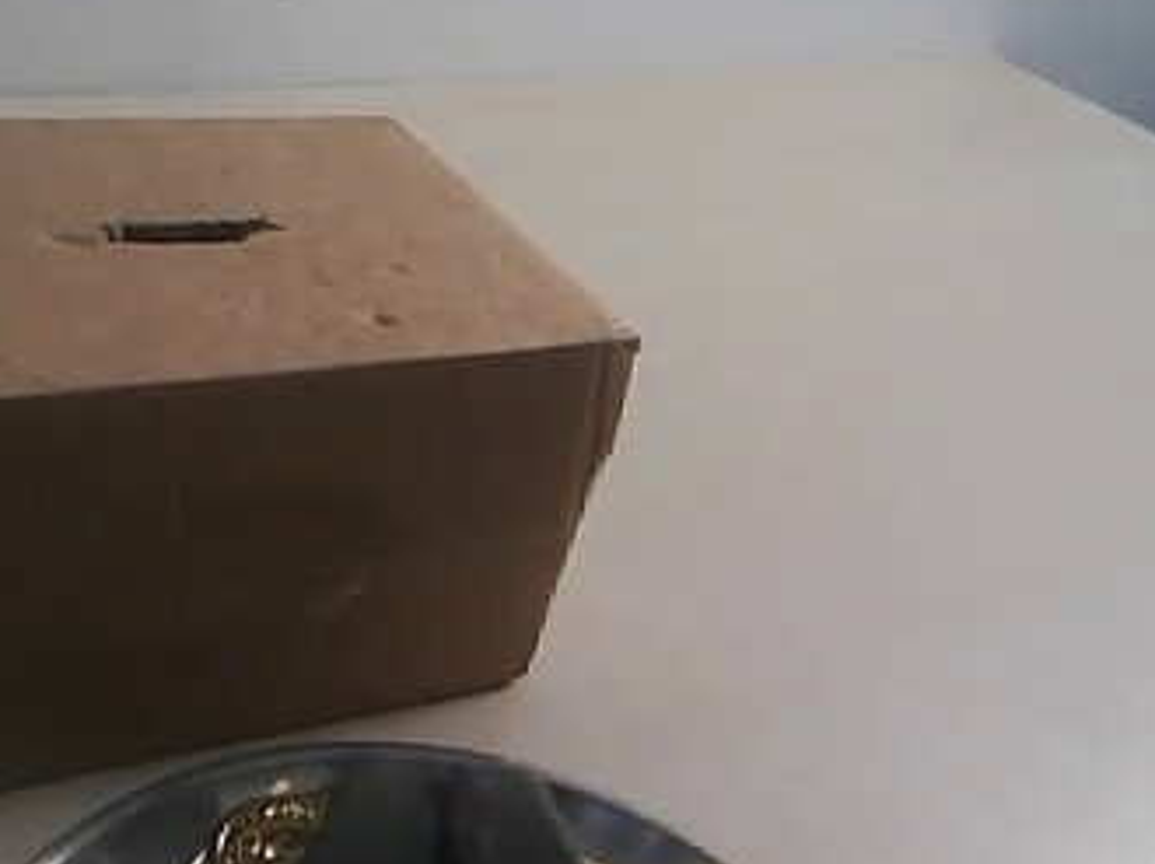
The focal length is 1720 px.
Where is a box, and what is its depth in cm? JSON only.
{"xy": [89, 442], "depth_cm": 34.3}
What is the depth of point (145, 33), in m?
0.765
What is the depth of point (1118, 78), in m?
1.251
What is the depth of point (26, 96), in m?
0.745
